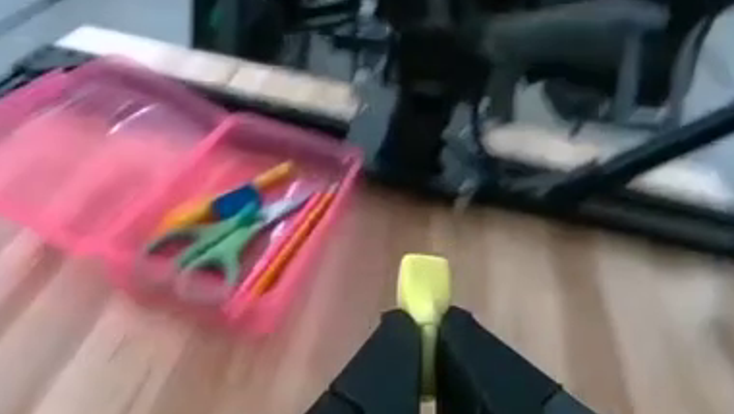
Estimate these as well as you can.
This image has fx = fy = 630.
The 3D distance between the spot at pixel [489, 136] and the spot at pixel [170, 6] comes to 287.1 cm.
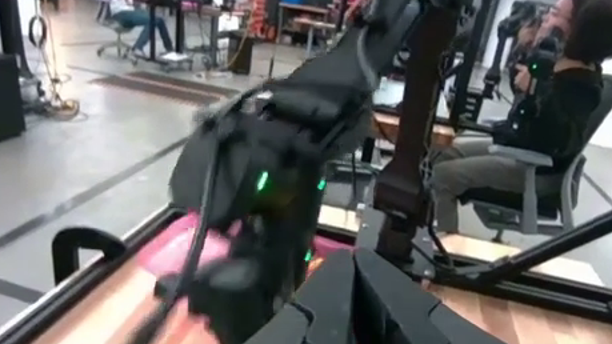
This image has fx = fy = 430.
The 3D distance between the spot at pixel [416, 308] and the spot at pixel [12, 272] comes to 223.2 cm.
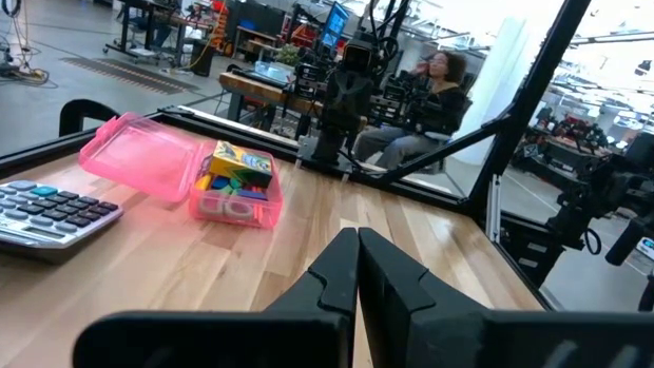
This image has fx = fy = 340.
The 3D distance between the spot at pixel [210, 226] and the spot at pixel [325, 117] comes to 37.7 cm.
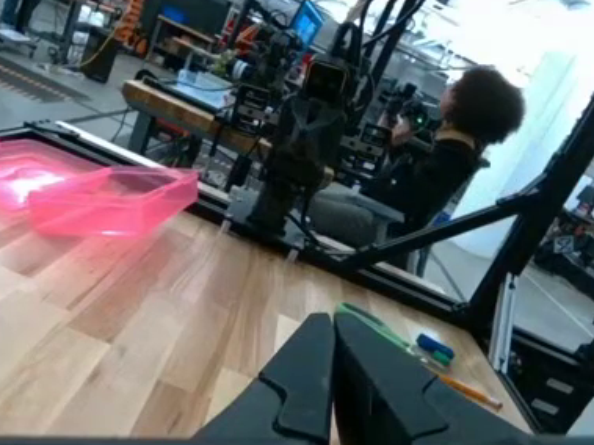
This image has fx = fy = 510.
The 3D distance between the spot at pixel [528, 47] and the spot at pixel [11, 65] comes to 498.1 cm.
